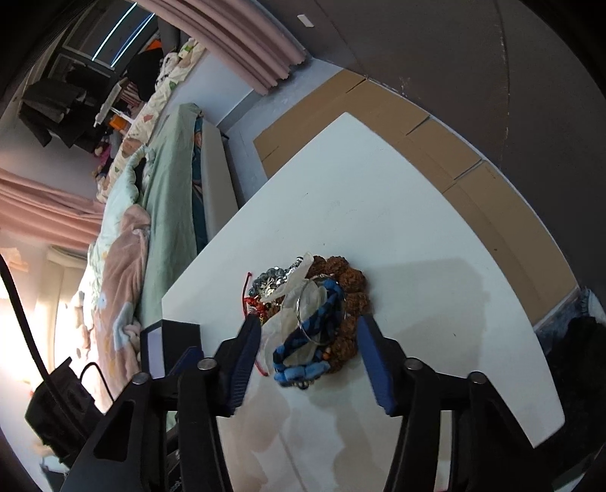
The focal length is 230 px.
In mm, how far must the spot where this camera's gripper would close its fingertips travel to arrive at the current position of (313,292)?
35

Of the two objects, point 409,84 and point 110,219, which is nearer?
point 409,84

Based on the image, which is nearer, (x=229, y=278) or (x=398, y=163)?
(x=398, y=163)

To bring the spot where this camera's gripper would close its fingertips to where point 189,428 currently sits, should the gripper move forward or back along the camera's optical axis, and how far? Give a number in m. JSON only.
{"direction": "back", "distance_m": 0.083}

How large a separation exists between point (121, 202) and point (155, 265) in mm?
460

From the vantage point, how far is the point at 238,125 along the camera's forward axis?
140.8cm

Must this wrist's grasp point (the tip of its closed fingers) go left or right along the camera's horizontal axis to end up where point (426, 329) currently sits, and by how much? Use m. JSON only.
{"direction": "right", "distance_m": 0.081}

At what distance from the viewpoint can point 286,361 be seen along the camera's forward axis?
146 mm

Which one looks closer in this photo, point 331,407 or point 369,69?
point 331,407

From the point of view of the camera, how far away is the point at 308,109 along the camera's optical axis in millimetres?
999

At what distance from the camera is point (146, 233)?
0.541m

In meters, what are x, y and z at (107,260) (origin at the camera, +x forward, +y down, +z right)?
(0.509, -0.001, -0.594)

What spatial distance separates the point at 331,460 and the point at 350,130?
0.323 meters

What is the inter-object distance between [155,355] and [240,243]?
0.777 ft

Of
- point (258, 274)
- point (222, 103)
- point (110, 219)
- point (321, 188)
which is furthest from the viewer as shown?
point (222, 103)

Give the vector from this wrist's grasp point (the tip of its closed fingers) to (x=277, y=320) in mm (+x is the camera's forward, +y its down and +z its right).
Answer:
(37, 7, -22)

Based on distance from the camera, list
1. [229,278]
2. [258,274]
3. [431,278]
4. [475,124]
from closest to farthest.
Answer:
[431,278] → [258,274] → [229,278] → [475,124]

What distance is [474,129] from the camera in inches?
17.82

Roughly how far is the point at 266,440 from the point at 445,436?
173 millimetres

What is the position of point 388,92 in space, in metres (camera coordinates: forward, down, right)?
(0.744, -0.702, 0.340)

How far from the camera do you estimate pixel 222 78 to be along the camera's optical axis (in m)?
1.125

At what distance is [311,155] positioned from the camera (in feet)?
0.804

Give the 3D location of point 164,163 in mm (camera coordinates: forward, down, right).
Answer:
(720, -374, -546)

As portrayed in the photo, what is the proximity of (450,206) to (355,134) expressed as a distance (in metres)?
0.128

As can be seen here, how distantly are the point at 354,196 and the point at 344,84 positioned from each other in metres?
1.090

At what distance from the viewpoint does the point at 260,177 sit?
1.055 meters

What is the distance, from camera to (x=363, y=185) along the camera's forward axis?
0.197 meters
